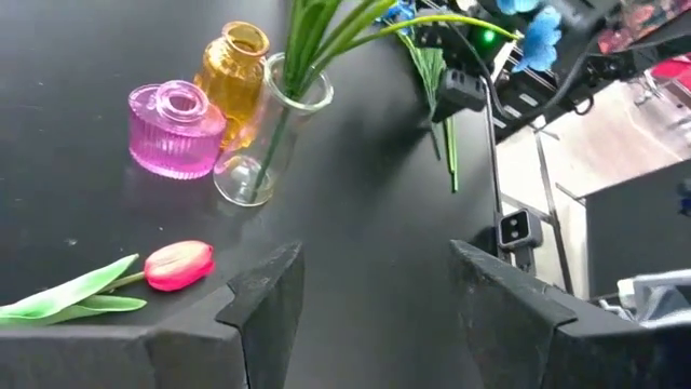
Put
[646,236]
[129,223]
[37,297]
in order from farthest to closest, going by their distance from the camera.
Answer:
[646,236] → [129,223] → [37,297]

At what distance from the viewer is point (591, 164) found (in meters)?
2.923

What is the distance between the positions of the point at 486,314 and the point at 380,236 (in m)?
0.314

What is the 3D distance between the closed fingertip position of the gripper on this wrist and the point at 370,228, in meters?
0.285

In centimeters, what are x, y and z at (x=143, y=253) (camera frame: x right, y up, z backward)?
(-16.2, -4.4, -27.5)

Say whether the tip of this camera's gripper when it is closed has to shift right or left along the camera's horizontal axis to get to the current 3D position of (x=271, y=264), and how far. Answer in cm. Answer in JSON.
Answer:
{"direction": "left", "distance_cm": 2.9}

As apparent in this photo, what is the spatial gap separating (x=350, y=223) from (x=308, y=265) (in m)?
0.071

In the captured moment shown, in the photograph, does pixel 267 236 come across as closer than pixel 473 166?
Yes

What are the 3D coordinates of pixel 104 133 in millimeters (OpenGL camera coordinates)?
(-211, 55, -300)

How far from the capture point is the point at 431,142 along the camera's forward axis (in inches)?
20.05

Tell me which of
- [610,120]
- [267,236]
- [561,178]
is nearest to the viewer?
[267,236]

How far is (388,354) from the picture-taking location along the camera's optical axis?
34.0 cm

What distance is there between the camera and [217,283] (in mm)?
293

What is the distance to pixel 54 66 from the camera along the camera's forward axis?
30.3 centimetres

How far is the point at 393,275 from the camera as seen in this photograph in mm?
382

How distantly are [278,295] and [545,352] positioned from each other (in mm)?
53

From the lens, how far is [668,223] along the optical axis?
6.283 feet

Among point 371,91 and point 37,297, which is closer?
point 37,297

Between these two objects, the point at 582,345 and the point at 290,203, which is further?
the point at 290,203

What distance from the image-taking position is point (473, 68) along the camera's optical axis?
0.437m

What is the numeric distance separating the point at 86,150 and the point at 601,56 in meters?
0.873

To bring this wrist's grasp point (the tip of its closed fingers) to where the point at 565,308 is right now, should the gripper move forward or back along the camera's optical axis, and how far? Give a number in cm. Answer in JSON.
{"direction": "back", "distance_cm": 4.5}

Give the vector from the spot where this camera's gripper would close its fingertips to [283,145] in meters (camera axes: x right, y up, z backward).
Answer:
(-0.058, 0.057, -0.150)

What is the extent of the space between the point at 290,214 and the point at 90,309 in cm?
17.7

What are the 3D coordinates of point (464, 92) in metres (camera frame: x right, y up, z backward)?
(0.135, 0.121, -0.401)

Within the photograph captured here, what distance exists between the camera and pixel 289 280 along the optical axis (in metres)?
0.085
